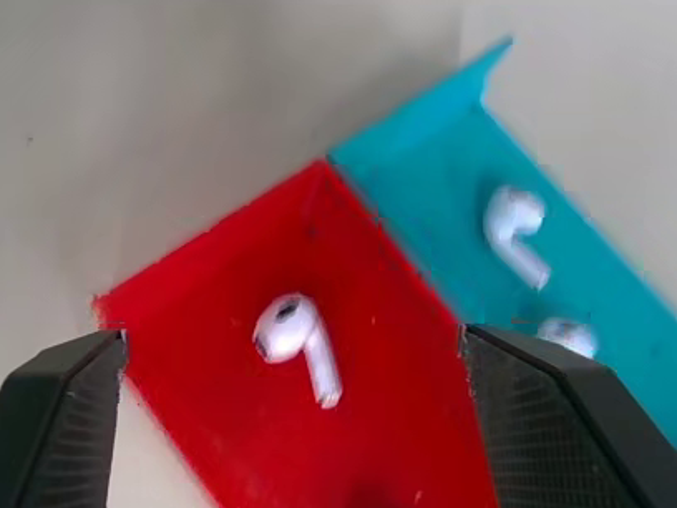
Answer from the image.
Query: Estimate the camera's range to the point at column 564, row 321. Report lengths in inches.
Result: 8.1 in
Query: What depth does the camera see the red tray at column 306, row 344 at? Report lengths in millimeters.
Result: 178 mm
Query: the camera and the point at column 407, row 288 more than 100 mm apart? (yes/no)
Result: yes
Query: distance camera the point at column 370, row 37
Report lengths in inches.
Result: 9.6 in
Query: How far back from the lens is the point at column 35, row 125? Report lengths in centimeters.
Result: 20.5 cm
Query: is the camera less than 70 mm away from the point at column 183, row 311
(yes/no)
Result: no
